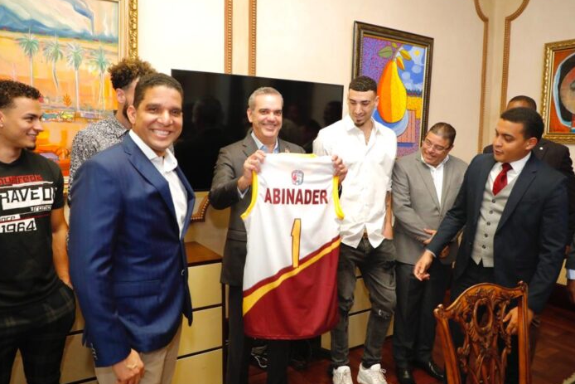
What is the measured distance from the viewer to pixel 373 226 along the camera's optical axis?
241cm

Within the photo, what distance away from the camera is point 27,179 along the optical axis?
1.64 meters

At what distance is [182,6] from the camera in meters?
2.62

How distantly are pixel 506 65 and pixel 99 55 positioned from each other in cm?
394

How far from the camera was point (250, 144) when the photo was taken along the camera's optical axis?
2145mm

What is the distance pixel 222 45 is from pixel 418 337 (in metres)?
2.31

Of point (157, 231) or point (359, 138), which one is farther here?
point (359, 138)

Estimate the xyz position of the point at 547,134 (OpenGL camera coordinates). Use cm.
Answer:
(251, 55, -413)

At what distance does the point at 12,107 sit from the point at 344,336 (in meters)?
1.97

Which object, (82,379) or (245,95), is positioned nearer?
(82,379)

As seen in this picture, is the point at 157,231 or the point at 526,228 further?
the point at 526,228

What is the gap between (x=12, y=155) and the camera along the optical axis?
1.62 metres

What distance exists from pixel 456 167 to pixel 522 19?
2.59 m

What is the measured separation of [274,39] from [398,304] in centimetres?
199

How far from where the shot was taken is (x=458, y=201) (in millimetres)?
2195

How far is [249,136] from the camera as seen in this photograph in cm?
217

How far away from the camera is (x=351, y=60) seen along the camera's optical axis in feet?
11.2

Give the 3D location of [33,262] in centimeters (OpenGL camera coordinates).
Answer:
(-98, -27, -163)

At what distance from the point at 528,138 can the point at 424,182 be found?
0.80 m

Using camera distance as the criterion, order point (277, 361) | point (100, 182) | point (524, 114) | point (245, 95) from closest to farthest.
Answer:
point (100, 182) → point (524, 114) → point (277, 361) → point (245, 95)

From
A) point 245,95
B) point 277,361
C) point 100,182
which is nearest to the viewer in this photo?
point 100,182

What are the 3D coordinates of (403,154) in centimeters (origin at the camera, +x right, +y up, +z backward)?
(103, 33, -382)

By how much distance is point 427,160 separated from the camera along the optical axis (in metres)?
2.64
